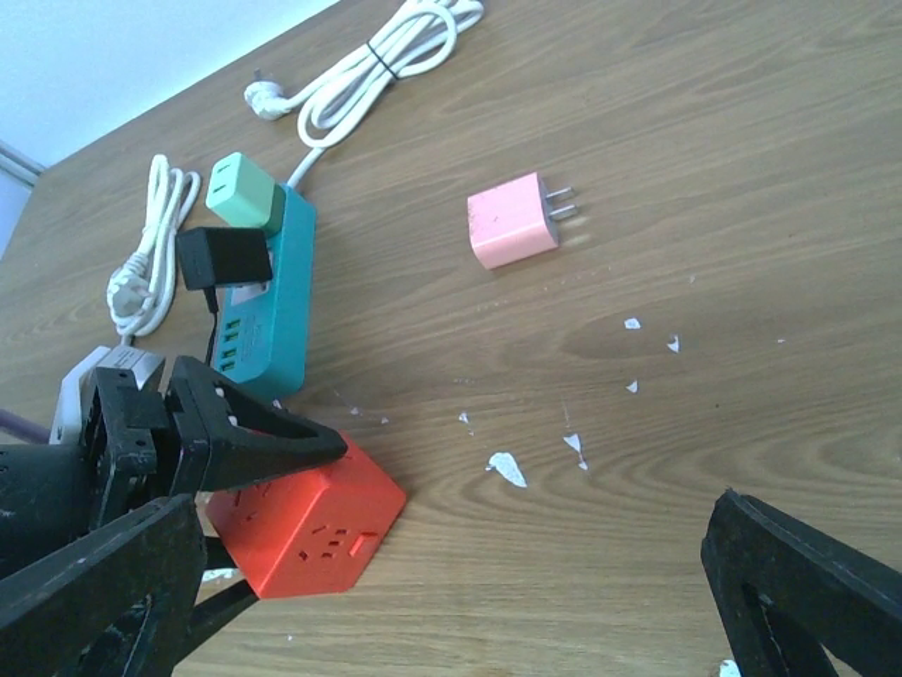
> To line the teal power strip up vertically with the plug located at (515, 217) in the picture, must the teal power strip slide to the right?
yes
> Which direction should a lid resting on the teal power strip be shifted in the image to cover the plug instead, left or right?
right
